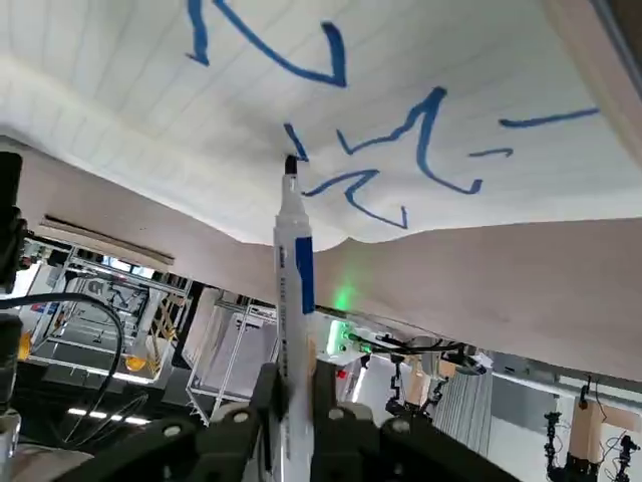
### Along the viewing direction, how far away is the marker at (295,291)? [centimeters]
12.9 centimeters

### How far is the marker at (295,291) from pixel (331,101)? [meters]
0.061 meters

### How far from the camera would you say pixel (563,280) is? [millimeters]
221 millimeters

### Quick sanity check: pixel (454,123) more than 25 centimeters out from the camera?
no

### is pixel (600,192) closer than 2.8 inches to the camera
no

